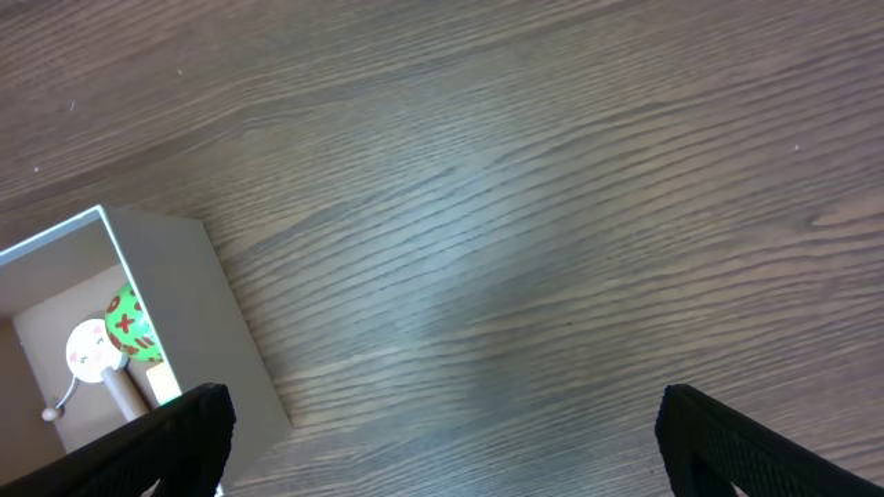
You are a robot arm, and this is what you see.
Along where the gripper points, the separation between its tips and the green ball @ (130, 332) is 17 centimetres.
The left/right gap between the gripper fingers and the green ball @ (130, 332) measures 21 centimetres to the left.
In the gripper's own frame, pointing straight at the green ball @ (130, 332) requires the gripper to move down.
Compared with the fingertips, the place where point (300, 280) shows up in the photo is higher.
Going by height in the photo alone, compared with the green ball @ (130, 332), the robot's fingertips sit lower.
